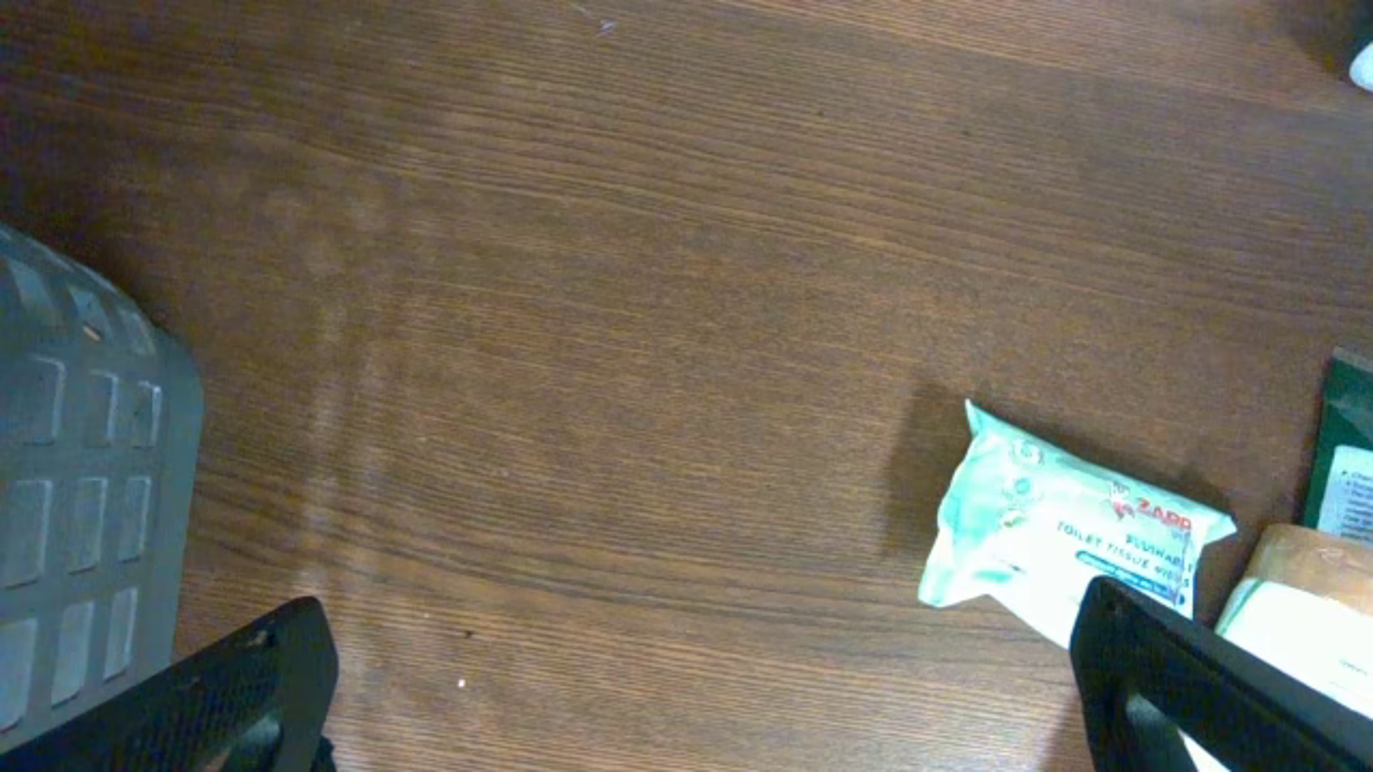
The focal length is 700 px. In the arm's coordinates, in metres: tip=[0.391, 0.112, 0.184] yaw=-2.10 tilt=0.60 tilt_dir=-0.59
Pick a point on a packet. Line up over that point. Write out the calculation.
Packet: pixel (1052, 522)
Spot straight below the gripper: (665, 537)
Error right in the picture ≈ 0.148 m
Error up in the picture ≈ 0.009 m
Picture right, in the arm's axes = (cos(yaw), sin(yaw)) = (cos(-2.10), sin(-2.10)) = (-0.505, -0.863)
Picture up, in the arm's axes = (-sin(yaw), cos(yaw)) = (0.863, -0.505)
Move = error right · picture right + error up · picture up = 0.148 · (-0.505, -0.863) + 0.009 · (0.863, -0.505) = (-0.067, -0.132) m
New position = tip + move = (0.391, 0.112) + (-0.067, -0.132) = (0.324, -0.020) m
Distance to move = √((-0.067)² + (-0.132)²) = 0.148 m
Already lined up (within 0.02 m)? 0.148 ≥ 0.02, so no
